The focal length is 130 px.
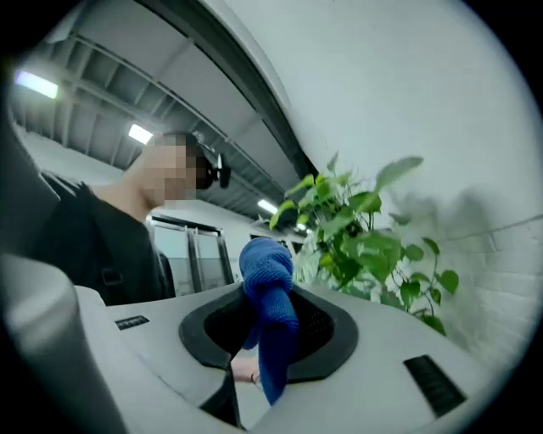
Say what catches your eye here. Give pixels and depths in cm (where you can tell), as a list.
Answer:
- cloth (270,314): 6.3 cm
- plant (365,230)

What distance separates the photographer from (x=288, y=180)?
3197 millimetres

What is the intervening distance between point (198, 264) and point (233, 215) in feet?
6.666

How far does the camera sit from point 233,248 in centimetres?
330.5

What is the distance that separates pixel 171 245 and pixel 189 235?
467 mm

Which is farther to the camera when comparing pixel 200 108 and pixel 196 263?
pixel 196 263

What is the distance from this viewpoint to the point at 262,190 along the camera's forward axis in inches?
145.25

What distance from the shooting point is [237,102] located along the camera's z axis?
1277 mm

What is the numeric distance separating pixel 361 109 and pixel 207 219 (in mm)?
3393

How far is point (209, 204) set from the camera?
132.08 inches

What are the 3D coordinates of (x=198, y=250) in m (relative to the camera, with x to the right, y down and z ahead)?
(-1.557, 0.694, 2.421)

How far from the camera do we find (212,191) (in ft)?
10.032

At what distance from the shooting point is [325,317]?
0.182 feet

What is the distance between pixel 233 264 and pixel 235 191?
1892 millimetres

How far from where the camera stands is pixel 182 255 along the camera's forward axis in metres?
2.089

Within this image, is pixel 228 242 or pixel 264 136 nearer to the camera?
pixel 264 136

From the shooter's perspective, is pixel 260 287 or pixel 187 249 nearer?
pixel 260 287

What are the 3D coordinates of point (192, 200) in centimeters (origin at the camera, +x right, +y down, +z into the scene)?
(-200.9, -41.7, 289.1)
